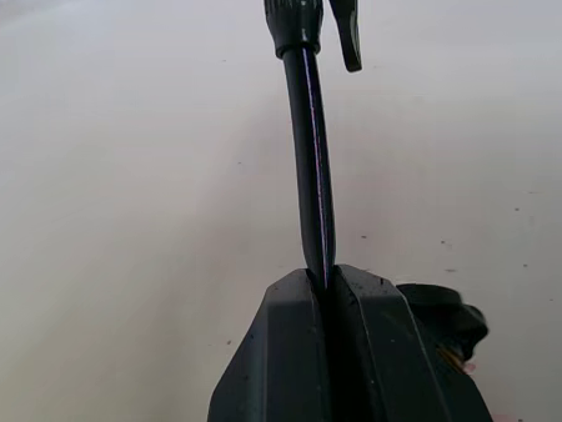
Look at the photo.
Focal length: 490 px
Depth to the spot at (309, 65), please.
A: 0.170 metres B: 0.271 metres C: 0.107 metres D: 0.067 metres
C
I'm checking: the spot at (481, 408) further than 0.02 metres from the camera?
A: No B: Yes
B
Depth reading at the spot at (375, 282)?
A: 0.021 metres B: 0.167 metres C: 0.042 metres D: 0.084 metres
D
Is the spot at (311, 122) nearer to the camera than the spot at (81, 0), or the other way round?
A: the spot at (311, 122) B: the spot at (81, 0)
A
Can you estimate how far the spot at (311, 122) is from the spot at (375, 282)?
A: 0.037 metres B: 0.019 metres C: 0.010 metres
A
